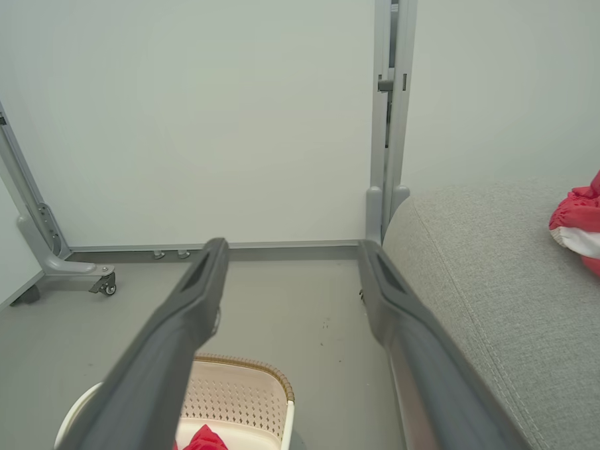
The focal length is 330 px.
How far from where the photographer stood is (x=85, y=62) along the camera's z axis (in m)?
0.731

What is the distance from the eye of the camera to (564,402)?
235 mm

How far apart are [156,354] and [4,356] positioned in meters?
0.988

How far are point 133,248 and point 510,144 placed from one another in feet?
3.474

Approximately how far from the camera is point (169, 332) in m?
0.073

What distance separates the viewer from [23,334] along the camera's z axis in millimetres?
783

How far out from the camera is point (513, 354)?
278 mm

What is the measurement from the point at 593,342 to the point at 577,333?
1.2cm

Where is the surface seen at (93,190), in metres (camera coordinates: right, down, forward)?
(-0.594, -0.099, 0.895)

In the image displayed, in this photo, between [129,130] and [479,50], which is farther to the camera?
[129,130]

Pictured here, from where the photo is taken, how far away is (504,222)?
42.0 centimetres

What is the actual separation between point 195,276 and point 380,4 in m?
0.761

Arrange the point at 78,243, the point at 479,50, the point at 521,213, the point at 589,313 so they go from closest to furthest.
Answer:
the point at 589,313
the point at 521,213
the point at 479,50
the point at 78,243

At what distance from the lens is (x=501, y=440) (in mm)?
54

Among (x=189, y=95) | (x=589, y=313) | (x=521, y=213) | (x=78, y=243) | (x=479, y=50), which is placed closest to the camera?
(x=589, y=313)

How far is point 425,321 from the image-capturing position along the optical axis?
0.078 m

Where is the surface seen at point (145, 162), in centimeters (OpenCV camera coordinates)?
(-41.4, -16.7, 84.7)

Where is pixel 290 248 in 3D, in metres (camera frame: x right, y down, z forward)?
(-0.033, 0.075, 1.041)

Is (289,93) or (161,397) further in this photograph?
(289,93)

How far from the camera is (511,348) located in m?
0.282

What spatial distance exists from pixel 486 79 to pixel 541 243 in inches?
19.44

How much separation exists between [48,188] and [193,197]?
1.440 feet

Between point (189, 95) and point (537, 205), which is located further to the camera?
point (189, 95)
